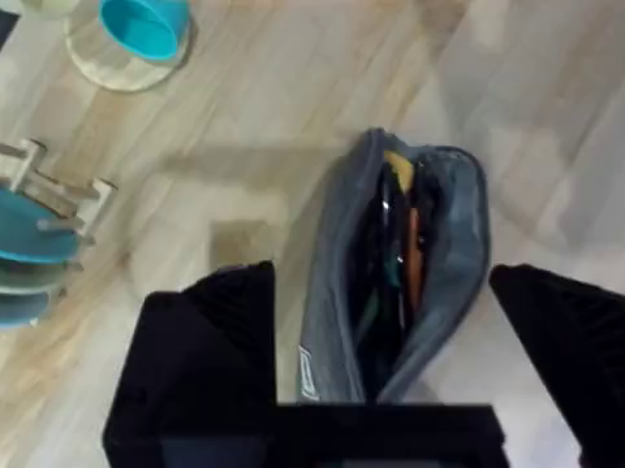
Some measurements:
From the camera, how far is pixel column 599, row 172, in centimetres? 40
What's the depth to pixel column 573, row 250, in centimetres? 40
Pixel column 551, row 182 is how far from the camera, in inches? 16
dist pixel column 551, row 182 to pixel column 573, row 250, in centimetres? 6
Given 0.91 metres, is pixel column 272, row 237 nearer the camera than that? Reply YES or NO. YES
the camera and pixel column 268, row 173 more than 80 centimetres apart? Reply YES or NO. NO
